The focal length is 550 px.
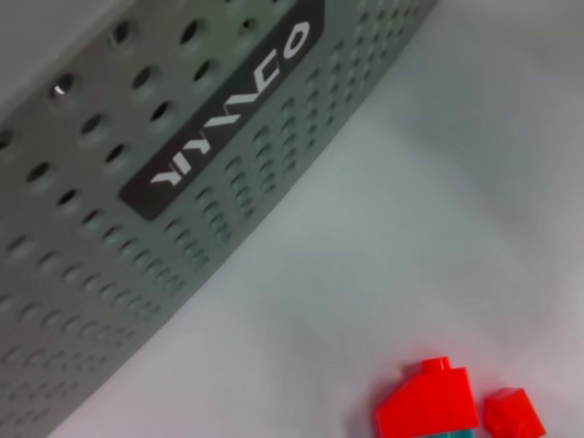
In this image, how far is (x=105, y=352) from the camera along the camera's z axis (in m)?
0.16

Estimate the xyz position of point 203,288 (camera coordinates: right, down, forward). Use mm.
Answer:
(-31, 24, 205)

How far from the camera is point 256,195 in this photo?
167mm

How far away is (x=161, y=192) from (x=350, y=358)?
0.11 m

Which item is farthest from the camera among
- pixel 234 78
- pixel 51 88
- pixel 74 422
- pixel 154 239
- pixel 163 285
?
pixel 74 422

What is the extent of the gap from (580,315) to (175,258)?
149 mm

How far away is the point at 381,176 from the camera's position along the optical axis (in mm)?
217

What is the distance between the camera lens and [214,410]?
195mm

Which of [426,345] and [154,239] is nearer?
[154,239]

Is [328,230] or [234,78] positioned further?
[328,230]

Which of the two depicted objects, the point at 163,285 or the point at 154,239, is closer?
the point at 154,239

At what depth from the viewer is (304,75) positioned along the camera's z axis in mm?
134

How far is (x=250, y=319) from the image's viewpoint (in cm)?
20.3

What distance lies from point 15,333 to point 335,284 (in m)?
0.12

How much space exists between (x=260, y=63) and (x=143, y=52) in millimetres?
36

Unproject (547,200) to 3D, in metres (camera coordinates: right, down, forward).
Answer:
(0.100, -0.009, 0.215)

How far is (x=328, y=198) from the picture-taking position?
21.5 centimetres

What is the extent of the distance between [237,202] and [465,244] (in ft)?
0.32

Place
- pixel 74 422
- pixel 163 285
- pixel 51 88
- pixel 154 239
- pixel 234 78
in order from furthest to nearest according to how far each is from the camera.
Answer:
pixel 74 422, pixel 163 285, pixel 154 239, pixel 234 78, pixel 51 88

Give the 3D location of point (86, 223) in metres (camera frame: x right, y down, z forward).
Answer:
(-0.035, 0.000, 0.098)

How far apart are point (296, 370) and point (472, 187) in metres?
0.10

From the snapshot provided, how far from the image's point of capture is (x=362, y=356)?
0.656 ft

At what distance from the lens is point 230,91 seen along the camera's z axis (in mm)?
107
